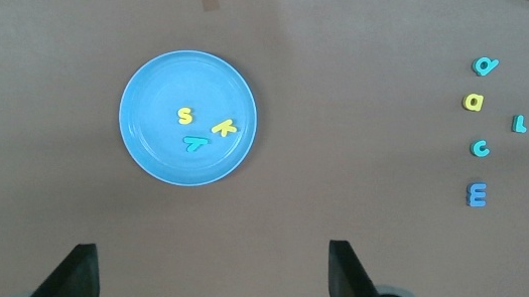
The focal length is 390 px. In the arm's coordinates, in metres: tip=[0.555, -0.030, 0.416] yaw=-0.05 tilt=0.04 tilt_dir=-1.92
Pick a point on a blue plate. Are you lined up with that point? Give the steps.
Blue plate: pixel (188, 110)
Going straight down, the gripper lands at: (236, 110)
Gap right in the picture ≈ -0.069 m
Gap up in the picture ≈ 0.001 m
Picture right, in the arm's axes = (cos(yaw), sin(yaw)) = (cos(-0.05), sin(-0.05)) = (0.999, -0.050)
Picture up, in the arm's axes = (-sin(yaw), cos(yaw)) = (0.050, 0.999)
Move = gap right * picture right + gap up * picture up = -0.069 * (0.999, -0.050) + 0.001 * (0.050, 0.999) = (-0.069, 0.004) m
New position = tip + move = (0.555, -0.030) + (-0.069, 0.004) = (0.486, -0.026) m
Distance to move = sqrt((-0.069)^2 + 0.004^2) = 0.069 m
Lined up (within 0.02 m)? 0.069 >= 0.02, so no
